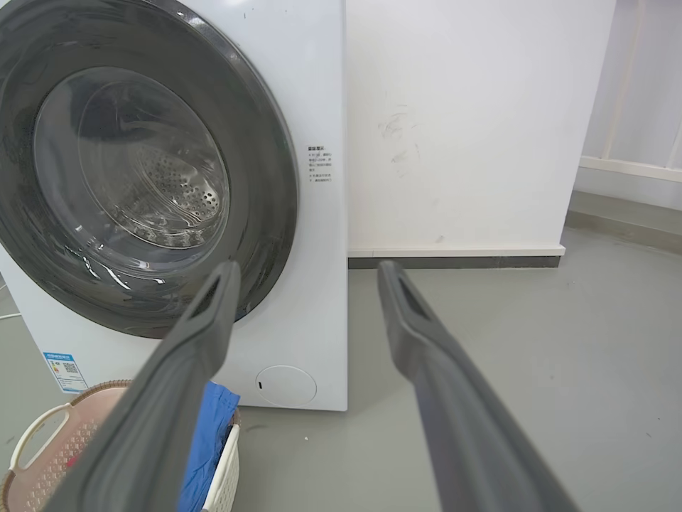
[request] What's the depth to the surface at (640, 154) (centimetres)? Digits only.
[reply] 142.3
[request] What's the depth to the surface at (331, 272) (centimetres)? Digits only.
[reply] 52.5
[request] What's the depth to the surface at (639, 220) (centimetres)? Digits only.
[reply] 135.4
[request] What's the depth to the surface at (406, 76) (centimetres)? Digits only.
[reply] 93.6
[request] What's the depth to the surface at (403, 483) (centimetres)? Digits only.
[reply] 58.4
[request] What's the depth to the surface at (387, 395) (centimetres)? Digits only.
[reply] 74.2
